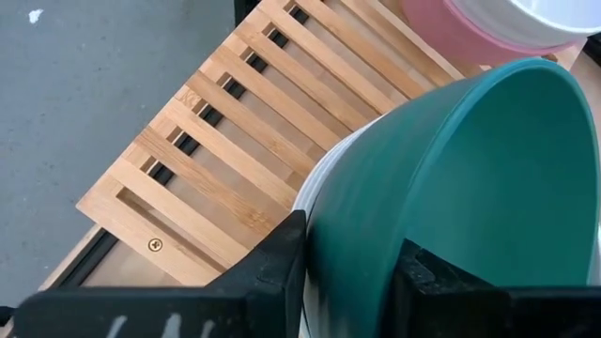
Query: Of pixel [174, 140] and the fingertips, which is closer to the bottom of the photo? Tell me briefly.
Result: The fingertips are nearer the bottom of the photo than pixel [174, 140].
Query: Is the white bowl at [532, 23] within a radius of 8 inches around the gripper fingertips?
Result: yep
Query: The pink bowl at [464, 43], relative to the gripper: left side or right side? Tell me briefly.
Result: Should be right.
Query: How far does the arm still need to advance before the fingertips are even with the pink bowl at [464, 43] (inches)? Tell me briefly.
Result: Approximately 4.7 inches.
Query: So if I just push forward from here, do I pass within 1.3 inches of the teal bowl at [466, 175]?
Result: nope
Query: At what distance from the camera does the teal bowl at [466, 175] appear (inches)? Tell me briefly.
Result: That's 6.1 inches.
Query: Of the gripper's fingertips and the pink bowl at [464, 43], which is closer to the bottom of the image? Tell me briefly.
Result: The gripper's fingertips are closer to the bottom edge than the pink bowl at [464, 43].
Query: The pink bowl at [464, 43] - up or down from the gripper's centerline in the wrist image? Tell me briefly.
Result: Direction: up.
